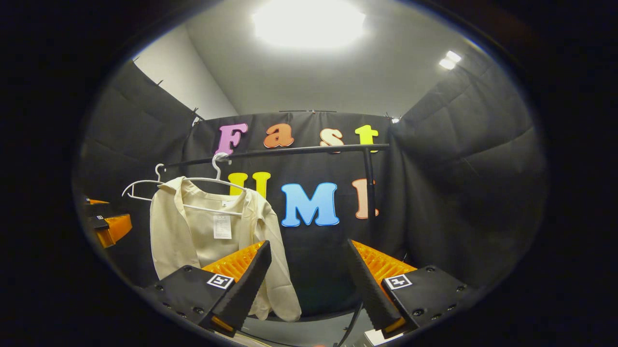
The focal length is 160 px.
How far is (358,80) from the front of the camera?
1.81 m

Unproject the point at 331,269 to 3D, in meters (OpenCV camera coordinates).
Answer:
(0.133, 0.639, 0.785)

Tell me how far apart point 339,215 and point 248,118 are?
1.13 m

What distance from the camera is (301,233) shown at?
0.86m

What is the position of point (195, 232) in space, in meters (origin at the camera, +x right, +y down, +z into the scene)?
(-0.365, 0.197, 0.361)

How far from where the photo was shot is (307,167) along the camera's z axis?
39.78 inches

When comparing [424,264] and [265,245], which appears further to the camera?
[424,264]

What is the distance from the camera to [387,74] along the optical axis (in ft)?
5.23

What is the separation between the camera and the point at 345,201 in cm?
93.2

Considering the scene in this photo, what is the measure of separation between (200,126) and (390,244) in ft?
6.25

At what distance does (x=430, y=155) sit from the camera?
71.6 cm

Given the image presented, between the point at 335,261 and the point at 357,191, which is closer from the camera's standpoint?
the point at 335,261

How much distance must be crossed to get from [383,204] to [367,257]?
0.94 m

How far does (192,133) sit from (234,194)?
827mm

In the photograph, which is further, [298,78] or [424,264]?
[298,78]

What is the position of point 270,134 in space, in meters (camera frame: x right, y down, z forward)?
(-0.307, -0.374, 1.111)

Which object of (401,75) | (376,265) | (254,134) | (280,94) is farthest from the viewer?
(280,94)

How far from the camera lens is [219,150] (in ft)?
3.43

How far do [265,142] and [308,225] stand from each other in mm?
727

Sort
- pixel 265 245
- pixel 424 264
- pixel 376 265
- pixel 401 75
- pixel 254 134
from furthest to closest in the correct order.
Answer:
pixel 401 75 > pixel 254 134 > pixel 424 264 > pixel 265 245 > pixel 376 265

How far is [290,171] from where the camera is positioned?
998mm

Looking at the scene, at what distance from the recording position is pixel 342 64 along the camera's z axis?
155.3cm

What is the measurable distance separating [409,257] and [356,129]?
118.9cm
